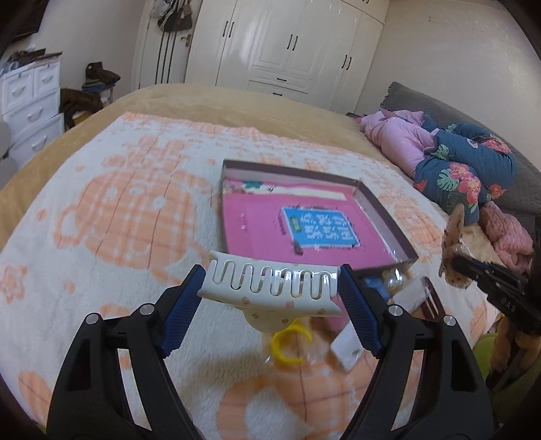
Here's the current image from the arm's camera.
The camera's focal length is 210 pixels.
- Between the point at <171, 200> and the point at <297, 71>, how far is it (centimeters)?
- 264.4 centimeters
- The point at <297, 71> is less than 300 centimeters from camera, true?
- yes
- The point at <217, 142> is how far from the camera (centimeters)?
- 46.9 centimeters
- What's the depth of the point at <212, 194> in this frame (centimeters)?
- 32.0 centimeters
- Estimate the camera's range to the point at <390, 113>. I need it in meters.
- 0.947 meters
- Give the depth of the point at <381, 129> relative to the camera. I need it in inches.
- 36.9 inches
